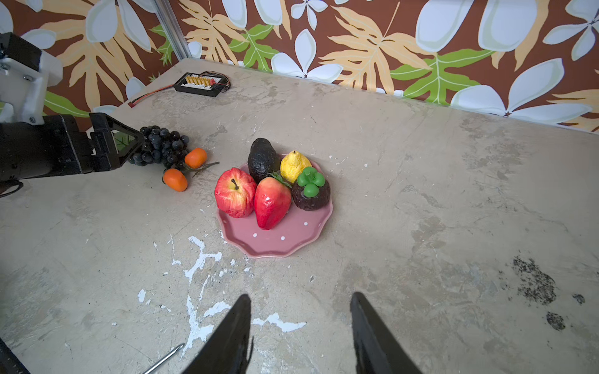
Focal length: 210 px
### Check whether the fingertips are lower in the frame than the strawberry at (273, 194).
Yes.

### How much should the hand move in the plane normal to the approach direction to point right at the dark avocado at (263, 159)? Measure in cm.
The sideways and vertical offset from the gripper's axis to the dark avocado at (263, 159) is 5.7 cm left and 3.5 cm down.

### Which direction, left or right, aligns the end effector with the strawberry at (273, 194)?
Aligning the TCP with the strawberry at (273, 194) requires a shift to the left.

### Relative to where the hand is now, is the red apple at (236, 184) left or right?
To center on the red apple at (236, 184), the arm must translate left.

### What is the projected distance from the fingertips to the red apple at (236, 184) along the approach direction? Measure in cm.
The remaining forward travel before the fingers are even with the red apple at (236, 184) is 22.3 cm.

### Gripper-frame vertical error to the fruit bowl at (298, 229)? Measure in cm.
The TCP, moving up or down in the gripper's frame to center on the fruit bowl at (298, 229), needs to go 12.4 cm down.

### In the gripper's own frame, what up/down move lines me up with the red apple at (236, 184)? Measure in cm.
The TCP, moving up or down in the gripper frame to center on the red apple at (236, 184), needs to go 5.4 cm down.

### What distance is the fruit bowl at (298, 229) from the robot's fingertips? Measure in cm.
The gap between the jaw tips and the fruit bowl at (298, 229) is about 24.7 cm.

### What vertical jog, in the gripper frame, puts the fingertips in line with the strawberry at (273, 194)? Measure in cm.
For the arm to point straight at the strawberry at (273, 194), its up/down shift in the end effector's frame is 6.4 cm down.

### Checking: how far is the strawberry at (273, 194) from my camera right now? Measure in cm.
The distance from the camera to the strawberry at (273, 194) is 31.4 cm.

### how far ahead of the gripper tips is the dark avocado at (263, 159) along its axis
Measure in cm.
The axial distance from the jaws to the dark avocado at (263, 159) is 27.6 cm.

